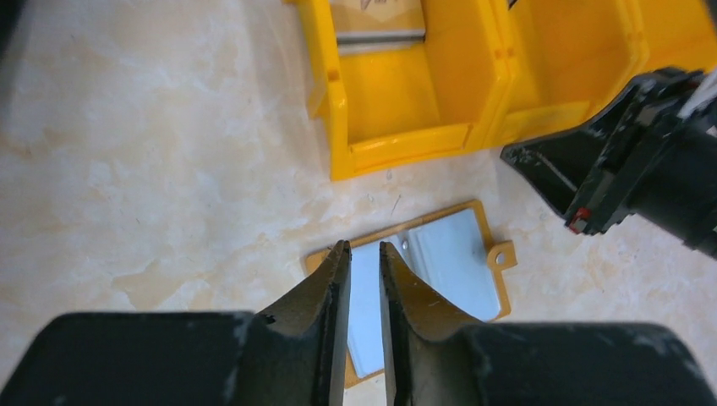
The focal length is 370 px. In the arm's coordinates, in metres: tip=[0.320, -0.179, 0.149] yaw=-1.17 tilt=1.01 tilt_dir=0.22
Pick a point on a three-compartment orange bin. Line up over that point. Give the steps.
Three-compartment orange bin: pixel (511, 74)
Where the gripper would land: (316, 248)
Offset right in the image ≈ 0.113 m
Offset up in the image ≈ 0.113 m
Image right, in the arm's axes = (cos(yaw), sin(yaw)) = (cos(-1.17), sin(-1.17)) = (0.390, -0.921)
Image up, in the arm's axes = (-sin(yaw), cos(yaw)) = (0.921, 0.390)
Move = offset right * image right + offset up * image up = 0.113 * (0.390, -0.921) + 0.113 * (0.921, 0.390) = (0.148, -0.060) m
Goal = tip + move = (0.320, -0.179) + (0.148, -0.060) = (0.468, -0.239) m
Distance to move = sqrt(0.148^2 + (-0.060)^2) = 0.160 m
Lined up to begin with (within 0.02 m)? 0.160 >= 0.02, so no
